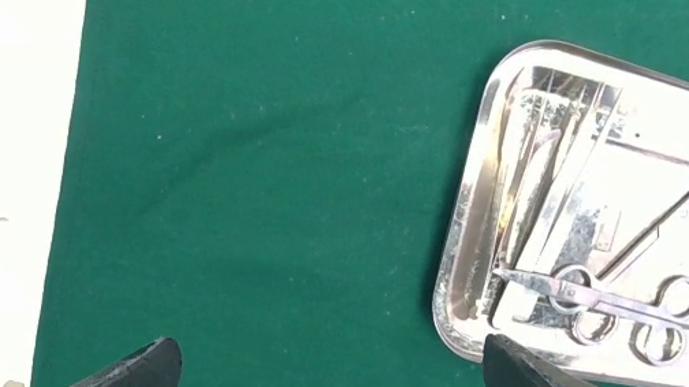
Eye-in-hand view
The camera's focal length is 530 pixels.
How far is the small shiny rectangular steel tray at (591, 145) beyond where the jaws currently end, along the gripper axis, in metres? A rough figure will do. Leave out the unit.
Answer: 0.15
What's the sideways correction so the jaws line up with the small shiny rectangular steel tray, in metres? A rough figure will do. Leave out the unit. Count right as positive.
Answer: 0.13
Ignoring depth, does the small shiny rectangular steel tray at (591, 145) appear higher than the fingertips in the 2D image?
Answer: yes
